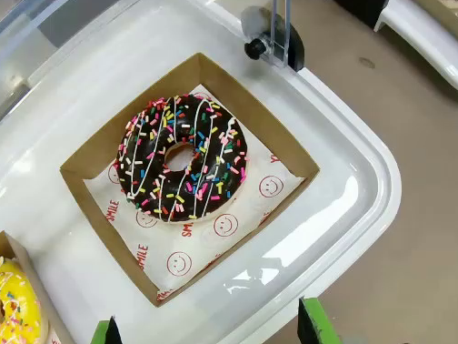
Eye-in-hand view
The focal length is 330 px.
Query: Suppose a toss meant for the yellow donut at (8, 325) hit the sprinkled chocolate donut at (184, 195) instead. Did it go wide to the right or left of the target, as seen by the camera?
Result: right
Query: To set a block down between the sprinkled chocolate donut at (184, 195) and the yellow donut at (8, 325) in the image, which side of the sprinkled chocolate donut at (184, 195) should it go on, right or left?
Result: left
Query: Where, right or left, would the white tray at (10, 188) be in a top-bottom flipped copy of the picture?
Result: left
Query: Which half of the photo should I crop off to keep the part of the white tray at (10, 188), right or left?
Result: right
